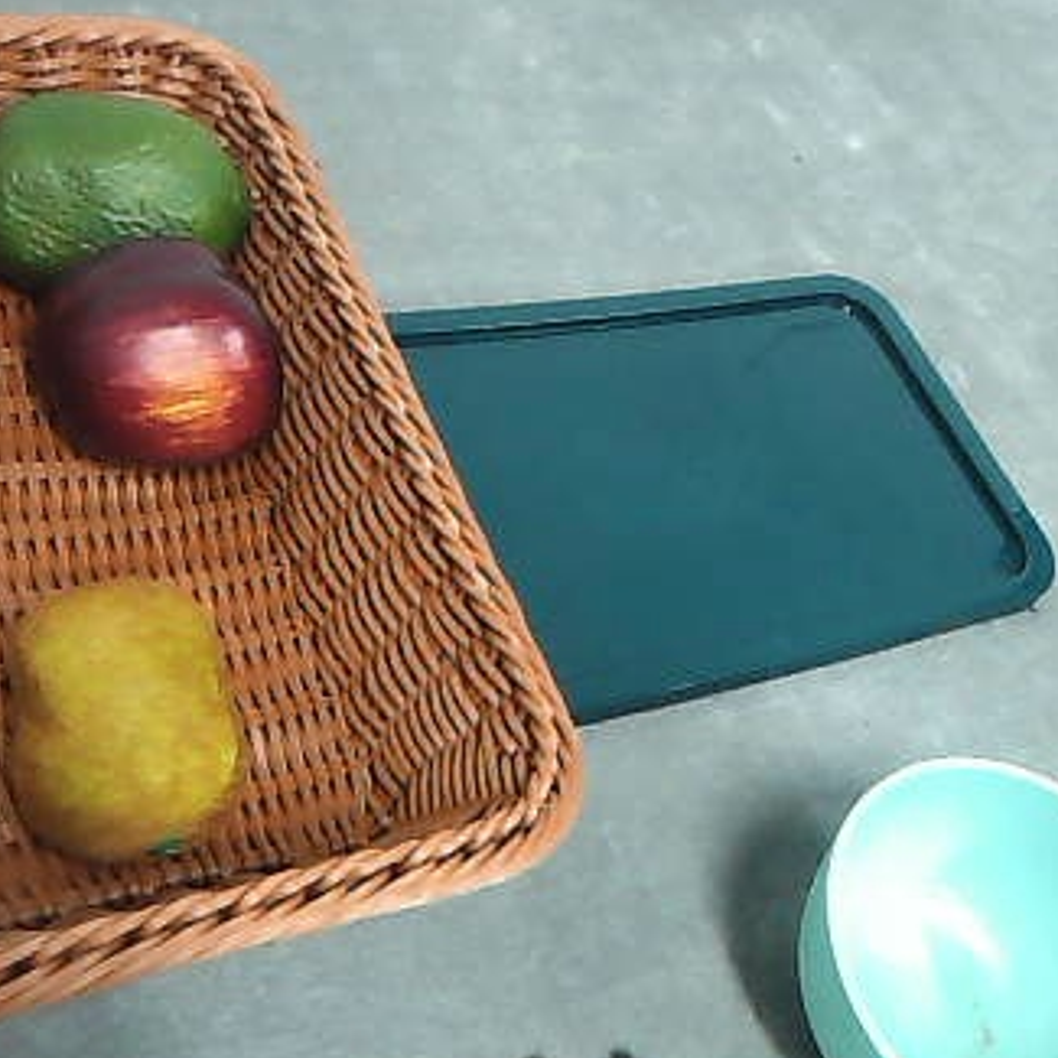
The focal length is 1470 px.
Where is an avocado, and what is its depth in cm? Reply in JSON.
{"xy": [96, 180], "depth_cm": 41.2}
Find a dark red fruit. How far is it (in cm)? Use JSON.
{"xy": [167, 346], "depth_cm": 38.9}
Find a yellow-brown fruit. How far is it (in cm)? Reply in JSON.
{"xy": [125, 717], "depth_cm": 33.5}
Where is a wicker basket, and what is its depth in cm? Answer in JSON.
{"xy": [460, 613], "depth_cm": 38.5}
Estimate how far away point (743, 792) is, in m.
0.465
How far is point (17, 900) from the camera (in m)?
0.357
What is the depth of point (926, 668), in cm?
51.9
